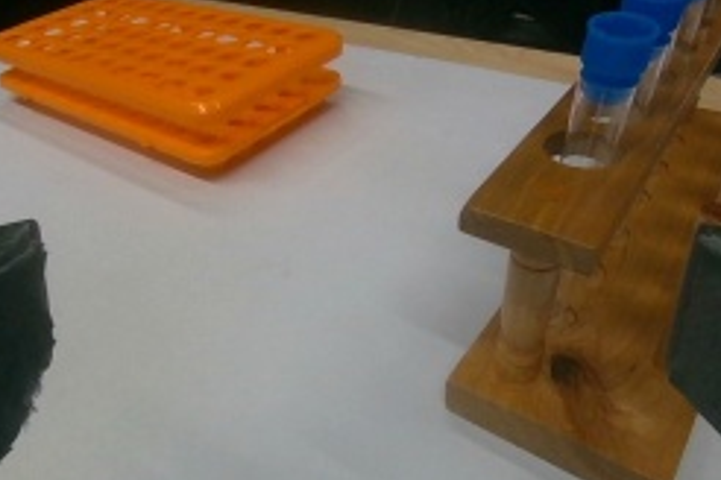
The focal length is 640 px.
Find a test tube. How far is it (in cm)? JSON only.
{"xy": [622, 33], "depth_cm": 16.4}
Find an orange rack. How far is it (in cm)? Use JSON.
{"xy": [186, 77], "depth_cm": 36.2}
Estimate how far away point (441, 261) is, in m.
0.280
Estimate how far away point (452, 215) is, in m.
0.308
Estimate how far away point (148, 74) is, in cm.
37.4
